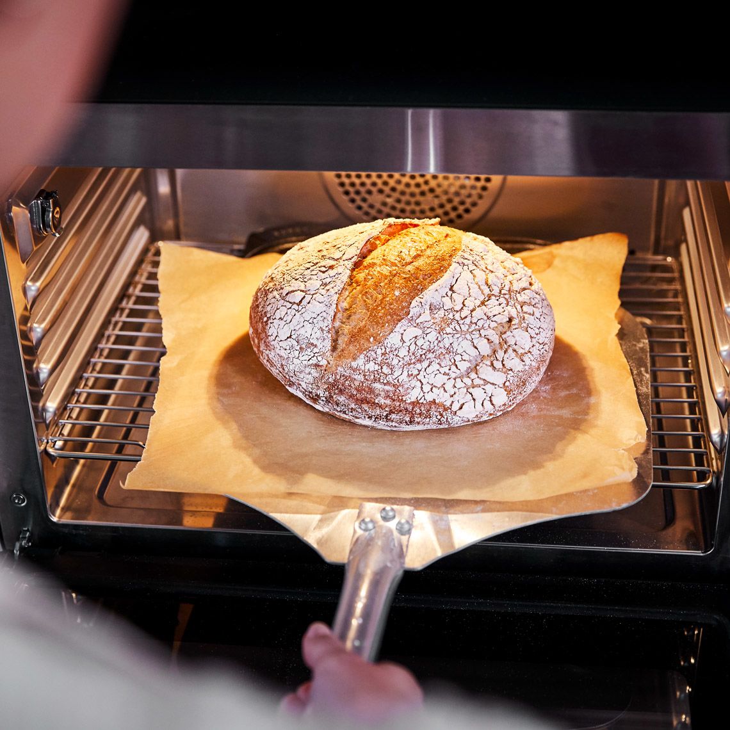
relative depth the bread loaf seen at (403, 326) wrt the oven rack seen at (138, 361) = -135 millimeters
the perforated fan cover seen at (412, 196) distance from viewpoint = 1062 millimeters
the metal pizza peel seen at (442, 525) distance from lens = 838 millimeters
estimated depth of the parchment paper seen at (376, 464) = 887 millimeters
